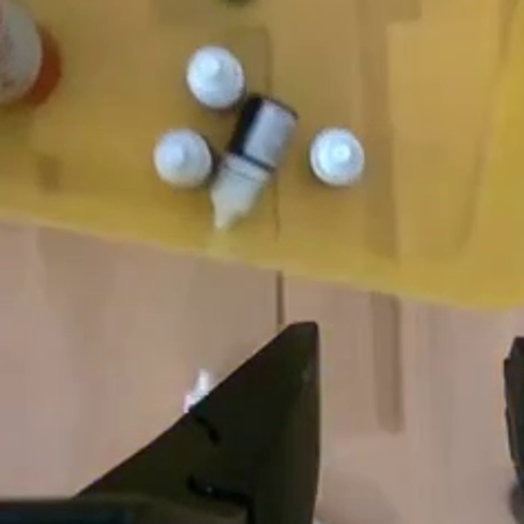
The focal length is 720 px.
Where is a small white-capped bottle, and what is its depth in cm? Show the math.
Pixel: (214, 69)
Opposite edges: (216, 47), (216, 107)
Apparent span = 107 − 47 = 60 px
Real span ≈ 1.9 cm
Depth = focal length × real span ÷ apparent span = 720 × 1.9 ÷ 60 = 22.8 cm
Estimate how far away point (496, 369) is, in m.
0.278
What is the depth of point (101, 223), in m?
0.263
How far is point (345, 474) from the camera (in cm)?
27.3
